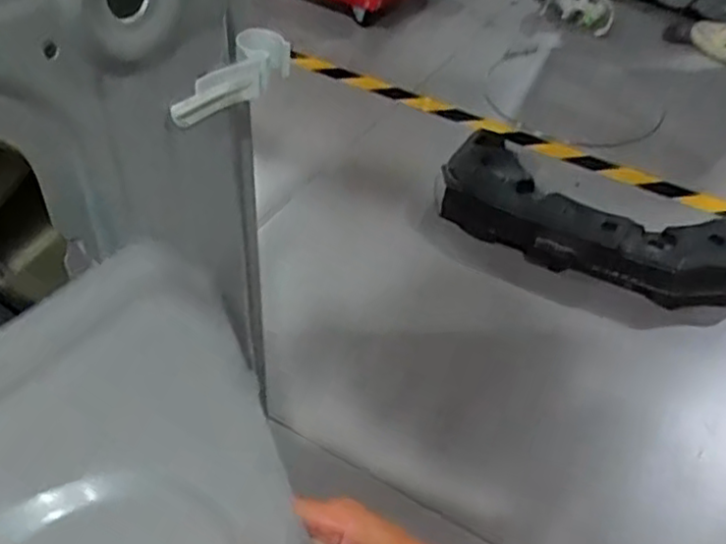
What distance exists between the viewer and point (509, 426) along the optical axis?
91.8cm

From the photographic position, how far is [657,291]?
3.390ft

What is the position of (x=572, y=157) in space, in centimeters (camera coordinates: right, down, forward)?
(39.0, -21.3, 131.1)

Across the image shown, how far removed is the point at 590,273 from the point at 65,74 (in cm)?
94.0

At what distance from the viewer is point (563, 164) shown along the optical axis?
1.291m

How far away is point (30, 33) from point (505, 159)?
1020mm

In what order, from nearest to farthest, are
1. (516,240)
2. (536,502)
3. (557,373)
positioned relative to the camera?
1. (536,502)
2. (557,373)
3. (516,240)

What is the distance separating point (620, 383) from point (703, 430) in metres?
0.118

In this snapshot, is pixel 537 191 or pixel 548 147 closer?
pixel 537 191

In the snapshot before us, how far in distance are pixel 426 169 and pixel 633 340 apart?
54.4 cm

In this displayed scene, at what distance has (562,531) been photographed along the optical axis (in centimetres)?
82.4

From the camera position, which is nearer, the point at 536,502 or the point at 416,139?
the point at 536,502

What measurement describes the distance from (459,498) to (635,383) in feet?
1.044

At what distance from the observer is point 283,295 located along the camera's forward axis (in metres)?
1.053

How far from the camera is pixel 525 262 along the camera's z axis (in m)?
1.095

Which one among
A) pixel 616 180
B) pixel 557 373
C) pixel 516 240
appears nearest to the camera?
pixel 557 373

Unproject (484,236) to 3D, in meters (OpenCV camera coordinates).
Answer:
(0.195, -0.057, 1.128)

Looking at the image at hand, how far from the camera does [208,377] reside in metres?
0.322

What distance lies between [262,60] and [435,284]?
0.774m

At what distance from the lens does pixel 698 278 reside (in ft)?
3.312

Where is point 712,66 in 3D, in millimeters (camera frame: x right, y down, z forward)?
(781, -459, 1566)

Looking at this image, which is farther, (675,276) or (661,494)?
(675,276)

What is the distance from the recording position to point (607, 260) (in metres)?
1.053
